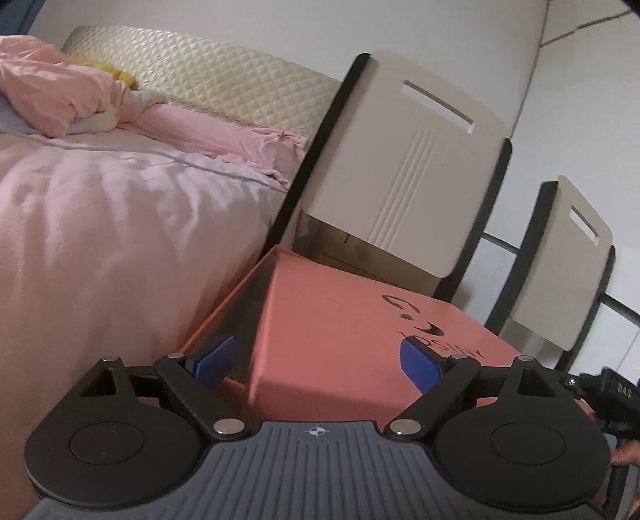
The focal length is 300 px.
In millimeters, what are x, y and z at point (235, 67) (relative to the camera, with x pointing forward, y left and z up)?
(1051, 352, 871)

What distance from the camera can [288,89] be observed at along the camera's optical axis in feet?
3.578

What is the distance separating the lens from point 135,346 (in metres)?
0.131

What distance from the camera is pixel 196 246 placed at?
228 millimetres

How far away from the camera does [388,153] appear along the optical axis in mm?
461

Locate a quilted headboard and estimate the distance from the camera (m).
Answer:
(208, 80), 1.057 m

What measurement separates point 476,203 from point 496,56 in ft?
4.458

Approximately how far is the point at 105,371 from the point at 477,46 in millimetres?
1806

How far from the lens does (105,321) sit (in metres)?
0.115

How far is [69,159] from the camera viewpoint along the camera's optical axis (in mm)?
204

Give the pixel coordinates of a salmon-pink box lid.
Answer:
(344, 332)

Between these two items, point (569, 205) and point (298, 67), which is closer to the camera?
point (569, 205)

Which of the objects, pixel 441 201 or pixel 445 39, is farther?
pixel 445 39

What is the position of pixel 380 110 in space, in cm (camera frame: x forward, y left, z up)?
(44.6, -10.7, 26.6)

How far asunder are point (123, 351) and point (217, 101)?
1266 mm

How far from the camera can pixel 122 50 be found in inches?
38.28

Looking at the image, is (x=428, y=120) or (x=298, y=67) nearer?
(x=428, y=120)

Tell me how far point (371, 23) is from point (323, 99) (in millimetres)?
535

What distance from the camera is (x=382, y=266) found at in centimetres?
97.6
